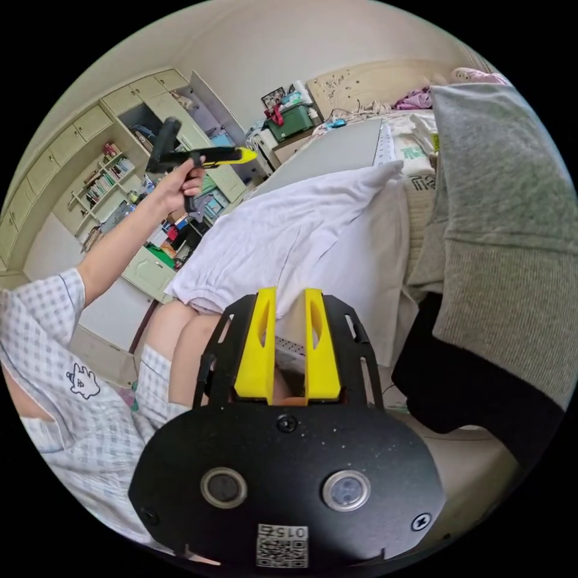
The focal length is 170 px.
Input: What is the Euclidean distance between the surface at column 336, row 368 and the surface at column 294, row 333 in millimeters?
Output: Approximately 131mm.
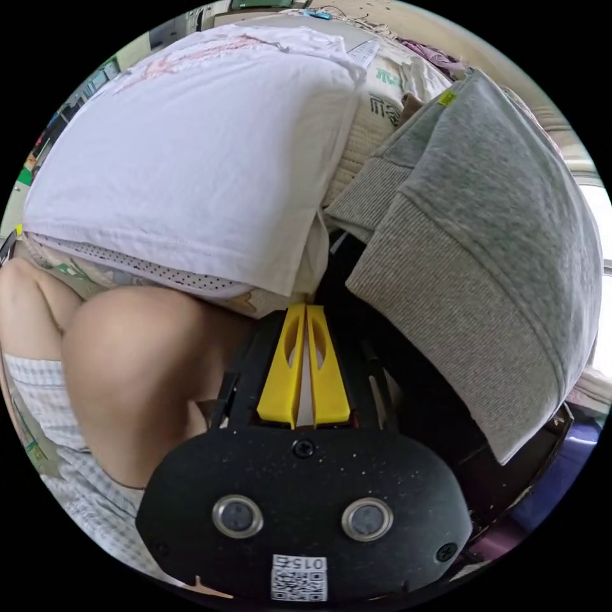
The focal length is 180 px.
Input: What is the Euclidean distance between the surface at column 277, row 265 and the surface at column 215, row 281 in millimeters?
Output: Approximately 59mm.
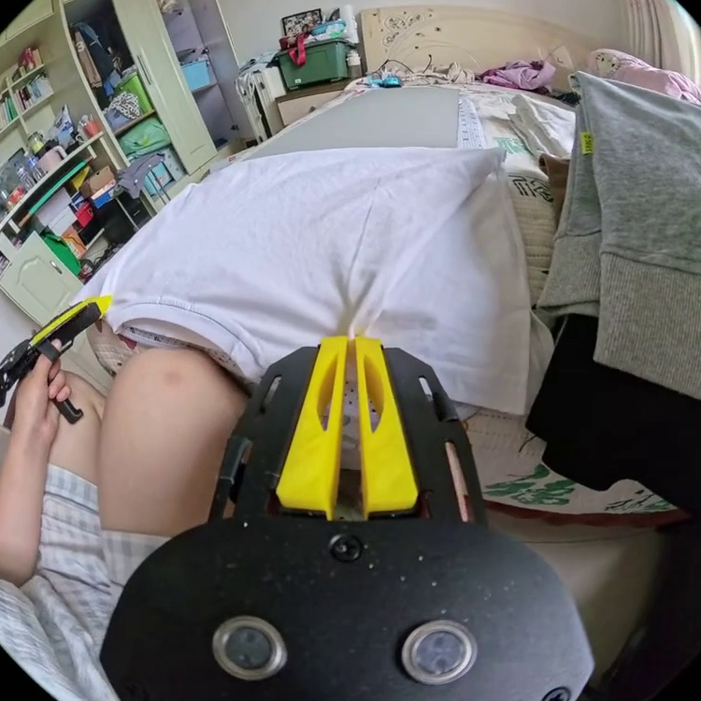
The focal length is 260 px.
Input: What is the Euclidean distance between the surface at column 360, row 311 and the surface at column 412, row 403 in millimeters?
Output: Approximately 107mm.
